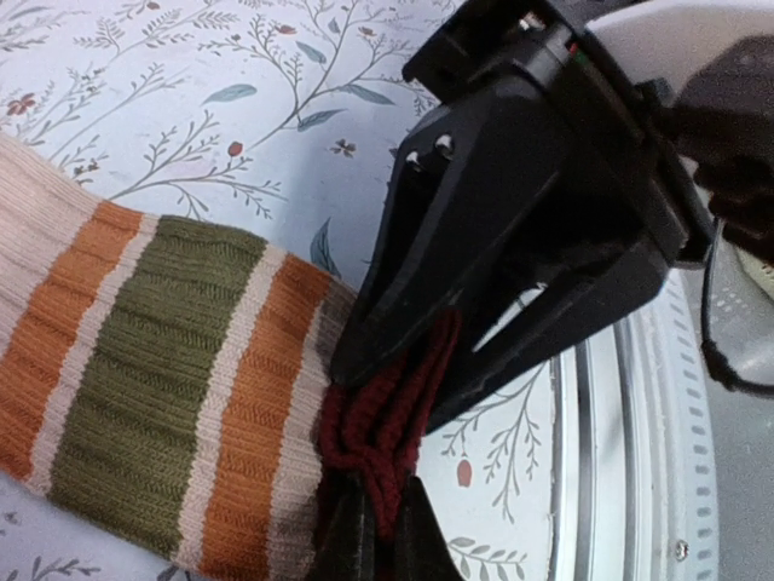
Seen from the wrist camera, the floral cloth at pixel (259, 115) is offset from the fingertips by 5 cm left.
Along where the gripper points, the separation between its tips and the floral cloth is 11 cm.
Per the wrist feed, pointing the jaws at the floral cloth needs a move up.
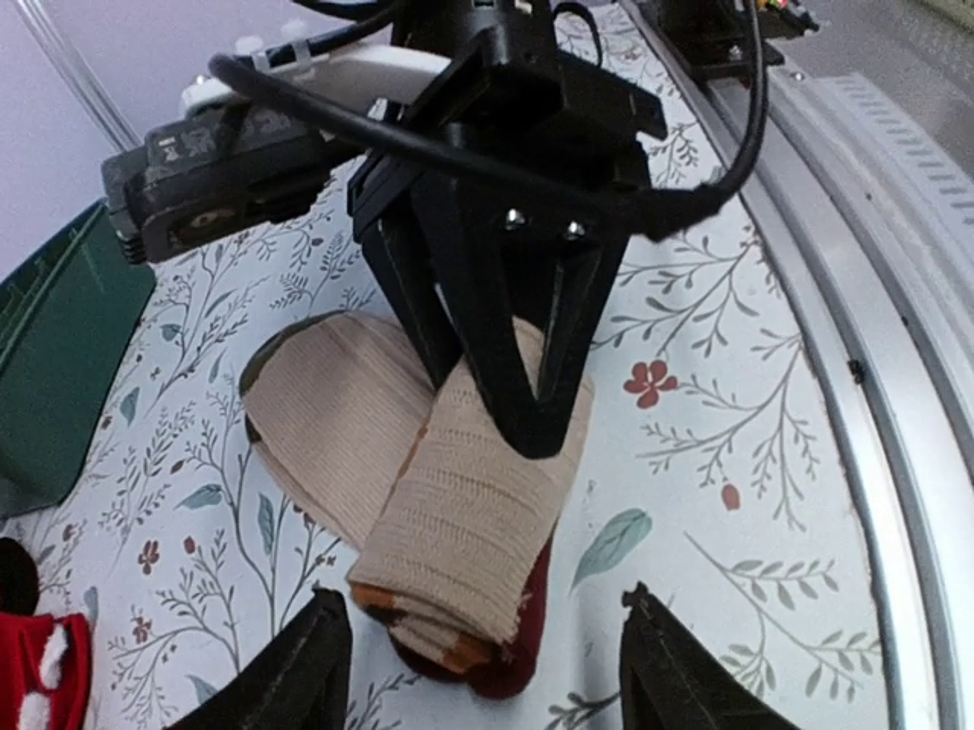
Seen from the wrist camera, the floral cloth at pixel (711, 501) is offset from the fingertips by 7 cm right.
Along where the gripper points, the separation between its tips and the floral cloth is 4 cm.
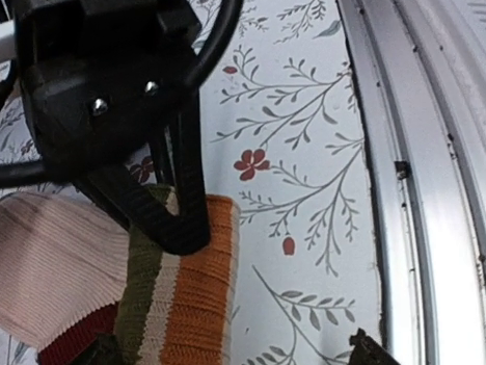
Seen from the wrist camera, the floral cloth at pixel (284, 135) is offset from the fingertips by 3 cm right.
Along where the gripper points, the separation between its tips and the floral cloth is 11 cm.
